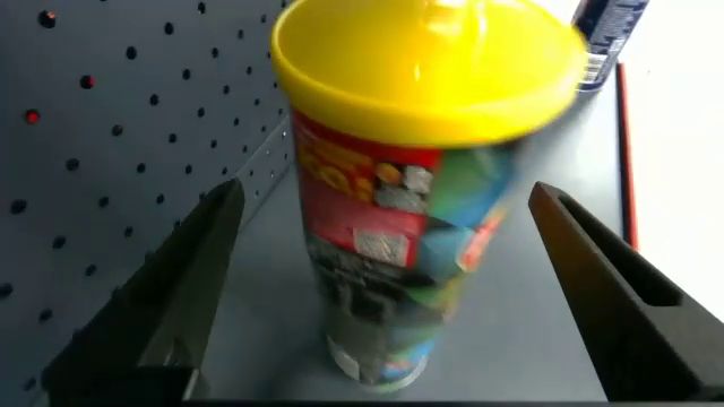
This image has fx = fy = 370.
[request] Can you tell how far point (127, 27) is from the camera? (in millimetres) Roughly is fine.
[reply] 173
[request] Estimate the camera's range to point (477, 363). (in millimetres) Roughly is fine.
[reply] 237
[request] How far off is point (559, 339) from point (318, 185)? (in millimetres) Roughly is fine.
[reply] 220
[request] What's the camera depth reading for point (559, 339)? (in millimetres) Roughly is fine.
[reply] 245
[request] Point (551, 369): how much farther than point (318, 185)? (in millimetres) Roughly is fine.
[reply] 126
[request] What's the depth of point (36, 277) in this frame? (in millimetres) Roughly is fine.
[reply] 169
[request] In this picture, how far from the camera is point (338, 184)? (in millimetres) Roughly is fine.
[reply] 102
